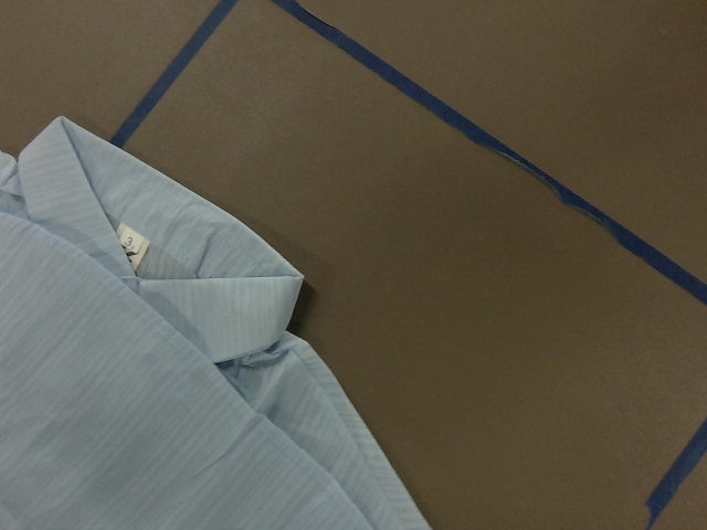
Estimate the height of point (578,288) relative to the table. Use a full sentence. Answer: Relative to the table, the height of point (578,288) is 0 mm.
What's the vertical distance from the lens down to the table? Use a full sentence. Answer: The camera is 315 mm above the table.
